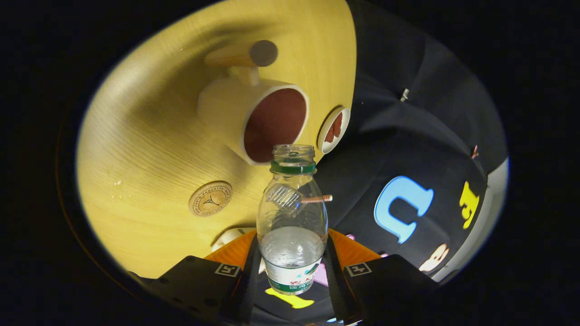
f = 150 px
- Please tell me the depth of the small white dish near (334, 129) as seen from the camera. No need to be exact.
- 51 centimetres.
- How far into the scene is the round coaster near (210, 198), counting from the camera? No need to be exact.
- 23 centimetres.
- Work out how far the bottle near (292, 226) is from the camera's viewpoint. No need to be exact.
- 9 centimetres.
